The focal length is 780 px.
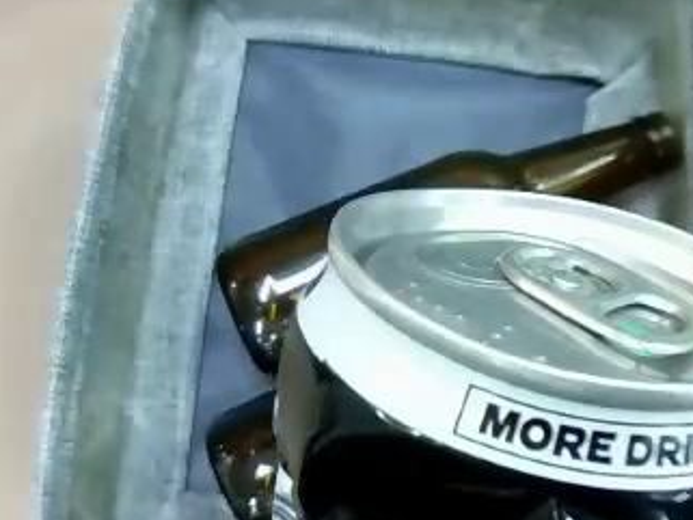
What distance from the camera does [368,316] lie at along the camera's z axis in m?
0.104

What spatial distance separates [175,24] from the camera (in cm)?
33.3

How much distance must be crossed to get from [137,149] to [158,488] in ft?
0.456

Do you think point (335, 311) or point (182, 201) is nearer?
point (335, 311)

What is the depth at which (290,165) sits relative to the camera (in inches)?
13.57

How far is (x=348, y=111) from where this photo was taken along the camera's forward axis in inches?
13.75

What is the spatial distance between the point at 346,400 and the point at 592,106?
0.279 metres

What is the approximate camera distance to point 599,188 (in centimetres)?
29.9

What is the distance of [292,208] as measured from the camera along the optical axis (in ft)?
1.118

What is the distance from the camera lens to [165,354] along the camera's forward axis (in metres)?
0.325

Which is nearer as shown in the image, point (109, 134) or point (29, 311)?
point (109, 134)

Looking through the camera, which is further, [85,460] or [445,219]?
[85,460]

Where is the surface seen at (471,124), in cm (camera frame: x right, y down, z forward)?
(5.6, -6.1, 34.6)

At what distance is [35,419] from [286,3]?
8.80 inches

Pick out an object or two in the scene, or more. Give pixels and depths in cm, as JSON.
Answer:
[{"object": "dark crushed can", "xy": [514, 441], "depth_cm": 9.2}]

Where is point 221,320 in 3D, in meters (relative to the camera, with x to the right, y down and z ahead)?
(-0.053, 0.026, 0.330)

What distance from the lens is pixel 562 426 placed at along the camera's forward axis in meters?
0.091

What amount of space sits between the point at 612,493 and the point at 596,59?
291 mm
